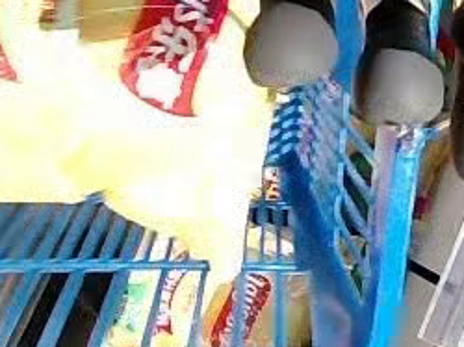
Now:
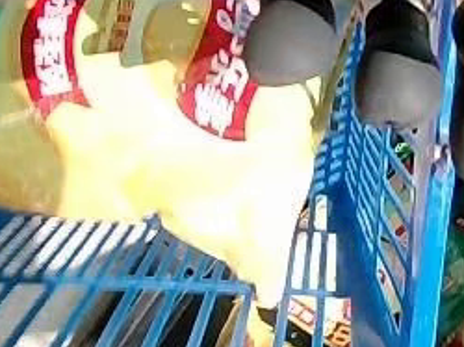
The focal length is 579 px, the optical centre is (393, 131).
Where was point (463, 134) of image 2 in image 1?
on the gripper
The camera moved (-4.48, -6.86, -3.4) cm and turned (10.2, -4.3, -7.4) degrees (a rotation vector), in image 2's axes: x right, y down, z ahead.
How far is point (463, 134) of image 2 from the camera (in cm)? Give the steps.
In image 1: it moves with the camera, so can't triangulate
Depth ~ 12.7 cm
